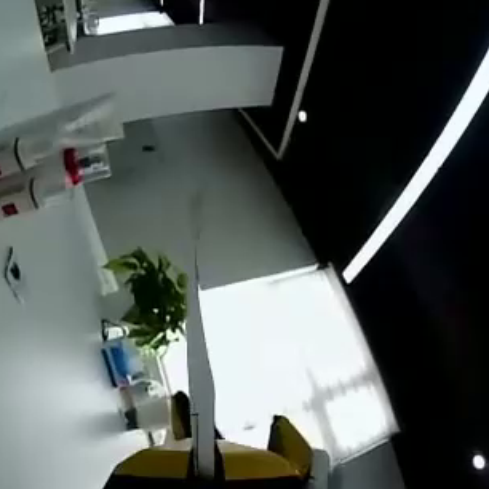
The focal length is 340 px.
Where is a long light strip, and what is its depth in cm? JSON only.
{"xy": [462, 122], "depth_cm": 118.3}
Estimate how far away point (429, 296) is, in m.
2.245
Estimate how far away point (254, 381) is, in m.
2.609
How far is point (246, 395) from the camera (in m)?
2.556
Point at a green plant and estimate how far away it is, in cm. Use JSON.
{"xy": [157, 317], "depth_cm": 123.2}
